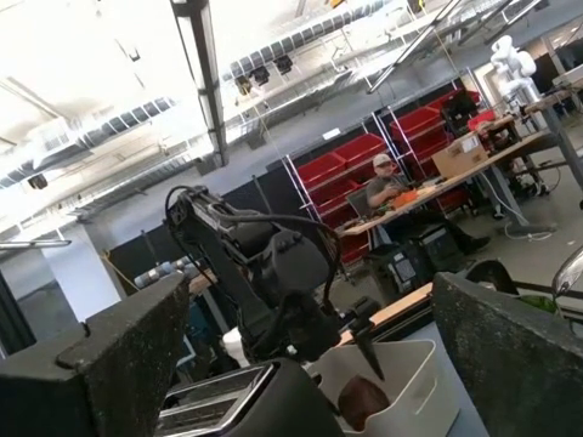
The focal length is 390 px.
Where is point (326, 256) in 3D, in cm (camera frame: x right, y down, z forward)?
(4.2, 4.7, 47.9)

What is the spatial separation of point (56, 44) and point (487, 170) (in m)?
3.633

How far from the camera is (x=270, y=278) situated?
0.480 m

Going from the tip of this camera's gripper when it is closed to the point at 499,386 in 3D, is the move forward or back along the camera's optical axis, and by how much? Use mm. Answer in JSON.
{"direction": "back", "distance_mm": 29}

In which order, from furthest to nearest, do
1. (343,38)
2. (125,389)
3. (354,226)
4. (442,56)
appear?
1. (442,56)
2. (343,38)
3. (354,226)
4. (125,389)

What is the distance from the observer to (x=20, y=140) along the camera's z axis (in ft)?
11.605

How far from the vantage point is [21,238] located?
441.2 cm

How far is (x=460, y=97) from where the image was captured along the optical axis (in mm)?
4292

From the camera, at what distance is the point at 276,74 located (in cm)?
471.2

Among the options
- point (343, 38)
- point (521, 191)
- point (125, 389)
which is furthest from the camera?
point (343, 38)

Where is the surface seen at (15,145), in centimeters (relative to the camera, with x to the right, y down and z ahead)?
(-263.7, -70.2, 355.2)

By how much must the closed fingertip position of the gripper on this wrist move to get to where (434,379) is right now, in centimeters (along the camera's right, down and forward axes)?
(15.2, 15.9, 32.5)

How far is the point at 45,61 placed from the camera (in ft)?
9.358

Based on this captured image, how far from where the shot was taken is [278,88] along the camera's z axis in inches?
184.74

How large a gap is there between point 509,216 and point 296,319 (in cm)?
367.0

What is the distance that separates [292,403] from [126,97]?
387.8cm

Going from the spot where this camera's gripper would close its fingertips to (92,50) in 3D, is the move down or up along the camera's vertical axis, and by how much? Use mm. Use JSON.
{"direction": "up", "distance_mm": 1355}

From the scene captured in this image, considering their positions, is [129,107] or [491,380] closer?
[491,380]

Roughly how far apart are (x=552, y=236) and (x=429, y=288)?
9.157ft

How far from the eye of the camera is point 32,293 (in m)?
4.699

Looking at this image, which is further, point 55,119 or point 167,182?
point 167,182

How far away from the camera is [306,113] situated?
501.6 centimetres

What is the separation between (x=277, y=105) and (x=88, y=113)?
84.43 inches

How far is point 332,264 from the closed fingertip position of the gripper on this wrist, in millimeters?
370

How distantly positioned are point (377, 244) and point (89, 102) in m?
2.938

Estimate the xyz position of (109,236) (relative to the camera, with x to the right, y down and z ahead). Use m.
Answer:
(-2.320, 0.225, 4.842)

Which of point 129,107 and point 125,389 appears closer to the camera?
point 125,389
